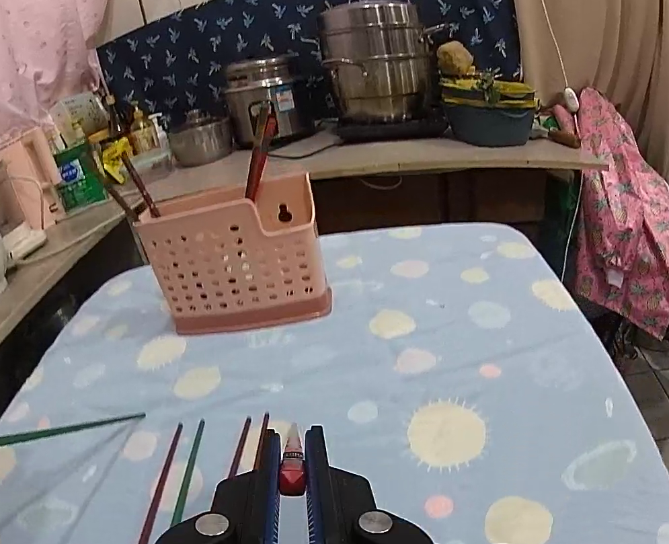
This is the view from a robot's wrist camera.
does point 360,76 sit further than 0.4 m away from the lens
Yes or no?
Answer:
yes
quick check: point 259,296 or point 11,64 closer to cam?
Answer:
point 259,296
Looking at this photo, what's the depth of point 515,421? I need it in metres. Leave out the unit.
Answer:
0.29
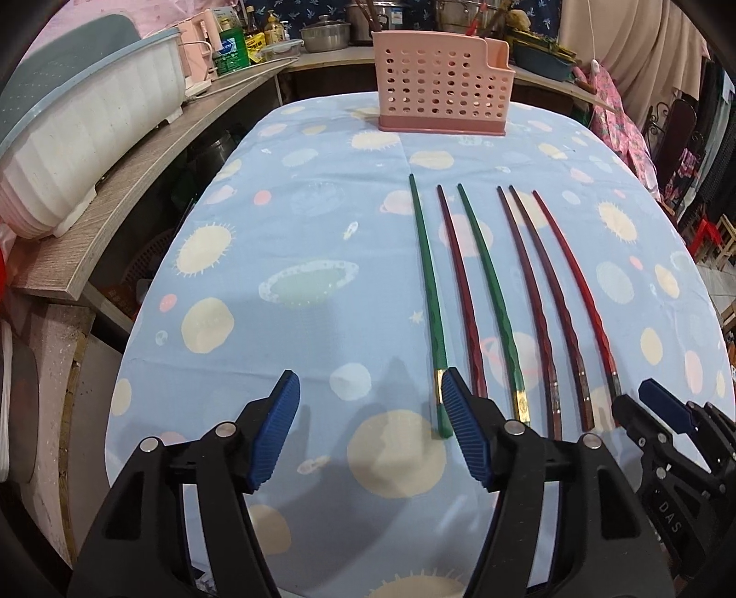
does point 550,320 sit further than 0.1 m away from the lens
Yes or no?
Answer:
yes
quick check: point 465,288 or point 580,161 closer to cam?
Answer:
point 465,288
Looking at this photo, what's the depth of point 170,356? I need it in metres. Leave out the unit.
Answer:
0.18
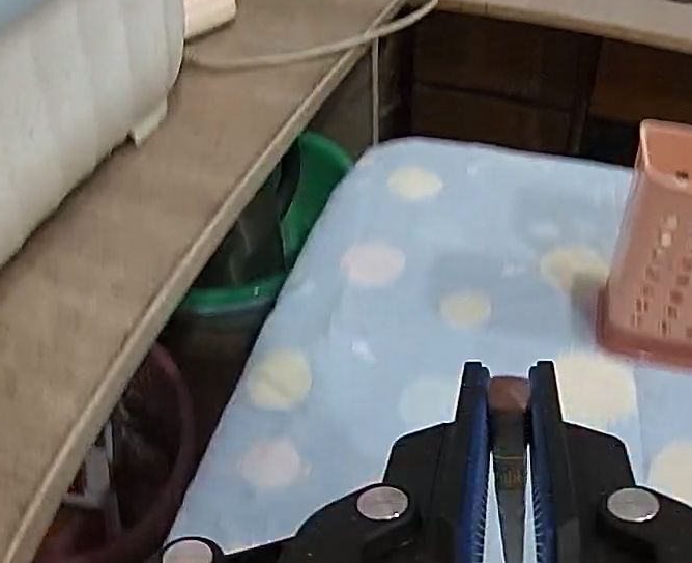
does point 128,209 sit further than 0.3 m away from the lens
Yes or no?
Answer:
yes
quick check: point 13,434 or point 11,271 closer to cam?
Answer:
point 13,434
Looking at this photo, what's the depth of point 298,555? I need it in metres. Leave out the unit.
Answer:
0.07
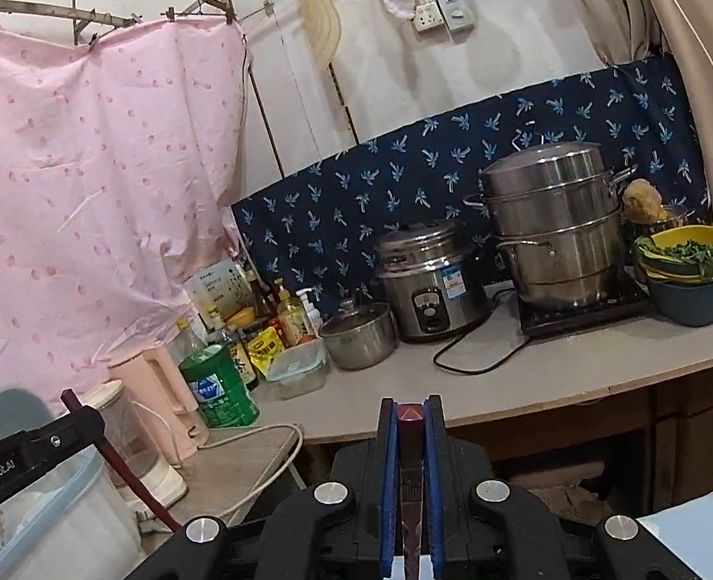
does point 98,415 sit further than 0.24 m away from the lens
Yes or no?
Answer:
no
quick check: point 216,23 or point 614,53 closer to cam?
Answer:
point 614,53
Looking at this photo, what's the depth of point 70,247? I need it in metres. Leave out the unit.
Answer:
0.76
